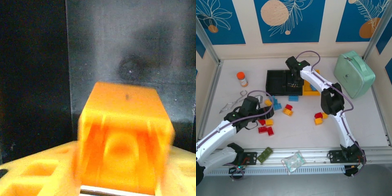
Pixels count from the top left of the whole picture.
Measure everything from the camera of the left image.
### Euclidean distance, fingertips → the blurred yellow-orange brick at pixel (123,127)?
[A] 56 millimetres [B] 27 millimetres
B

